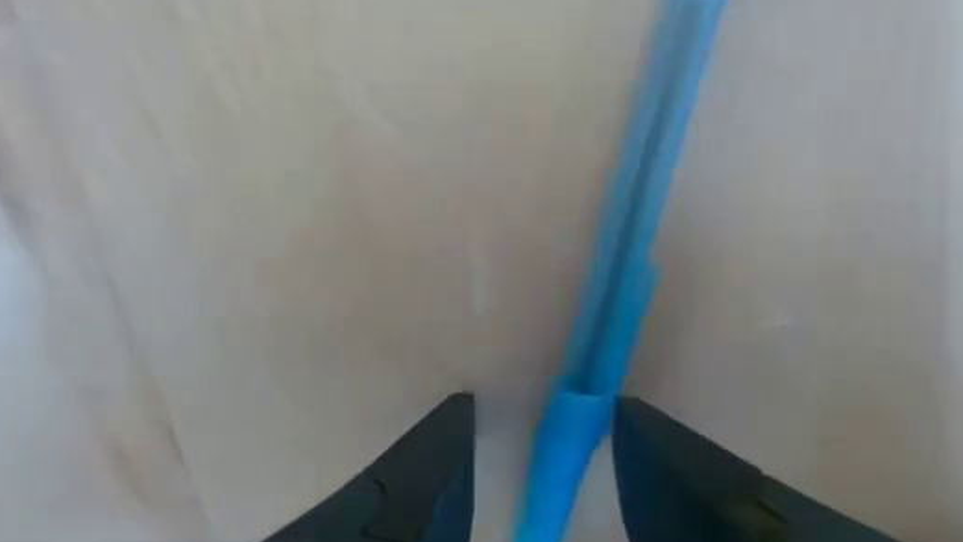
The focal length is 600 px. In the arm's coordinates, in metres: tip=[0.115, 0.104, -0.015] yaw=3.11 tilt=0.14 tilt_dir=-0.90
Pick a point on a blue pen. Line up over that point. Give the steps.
Blue pen: at (621, 285)
Spot straight below the gripper: (549, 427)
Gap right in the picture ~ 0.011 m
Gap up in the picture ~ 0.026 m
Picture right, in the arm's axes = (cos(yaw), sin(yaw)) = (cos(3.11), sin(3.11)) = (-1.000, 0.032)
Picture up, in the arm's axes = (-sin(yaw), cos(yaw)) = (-0.032, -1.000)
Move = gap right * picture right + gap up * picture up = 0.011 * (-1.000, 0.032) + 0.026 * (-0.032, -1.000) = (-0.012, -0.026) m
Target = tip + move = (0.115, 0.104) + (-0.012, -0.026) = (0.103, 0.078) m
Length of the move = sqrt((-0.012)**2 + (-0.026)**2) = 0.029 m
Lined up already (within 0.02 m)? 0.029 >= 0.02, so no
